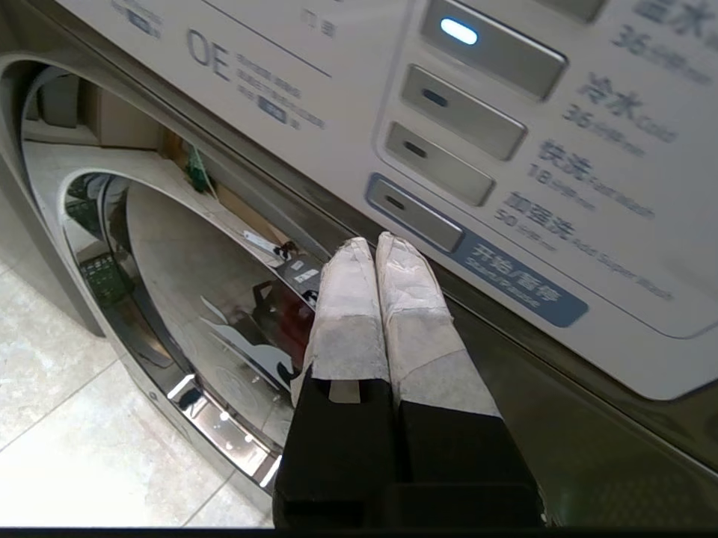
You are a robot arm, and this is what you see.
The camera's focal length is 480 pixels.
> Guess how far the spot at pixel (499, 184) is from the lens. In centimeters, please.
11.2 cm
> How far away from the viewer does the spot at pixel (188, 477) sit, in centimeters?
88.7 cm
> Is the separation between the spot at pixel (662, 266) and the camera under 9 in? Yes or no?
yes
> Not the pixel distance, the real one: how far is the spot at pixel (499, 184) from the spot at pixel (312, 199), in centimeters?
6.4 cm
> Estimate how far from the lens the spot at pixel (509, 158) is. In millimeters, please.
106 mm
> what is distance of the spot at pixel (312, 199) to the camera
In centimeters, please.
15.5 cm
